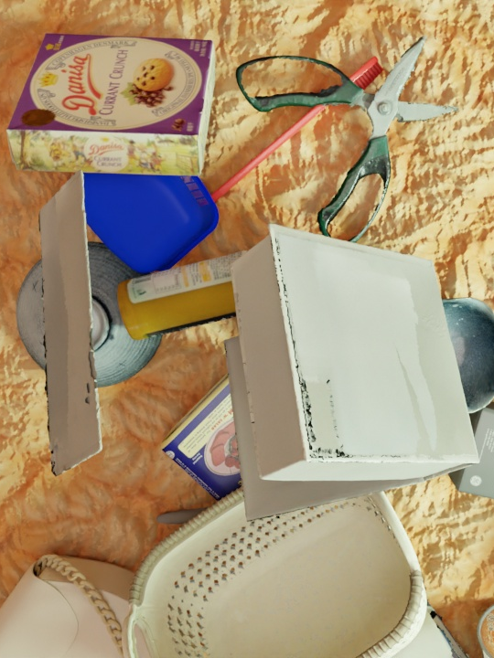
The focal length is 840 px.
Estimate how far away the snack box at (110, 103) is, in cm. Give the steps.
Opposite edges: (15, 107), (212, 106)
Actual size across the view: about 16.1 cm
Size in pixels = sqrt((212 - 15)^2 + (107 - 106)^2) = 197 px
Distance = focal length * actual size / size in pixels = 840 * 16.1 / 197 = 68.6 cm
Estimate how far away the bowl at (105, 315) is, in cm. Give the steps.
Opposite edges: (89, 241), (139, 371)
Actual size across the view: about 12.4 cm
Size in pixels = sqrt((139 - 89)^2 + (371 - 241)^2) = 139 px
Distance = focal length * actual size / size in pixels = 840 * 12.4 / 139 = 74.9 cm
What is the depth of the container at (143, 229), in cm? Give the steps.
Opposite edges: (86, 222), (218, 222)
Actual size across the view: about 11.5 cm
Size in pixels = 218 - 86 = 132 px
Distance = focal length * actual size / size in pixels = 840 * 11.5 / 132 = 73.2 cm
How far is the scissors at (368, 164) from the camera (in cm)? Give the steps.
Opposite edges: (254, 59), (357, 241)
Actual size across the view: about 18.5 cm
Size in pixels = sqrt((357 - 254)^2 + (241 - 59)^2) = 209 px
Distance = focal length * actual size / size in pixels = 840 * 18.5 / 209 = 74.4 cm
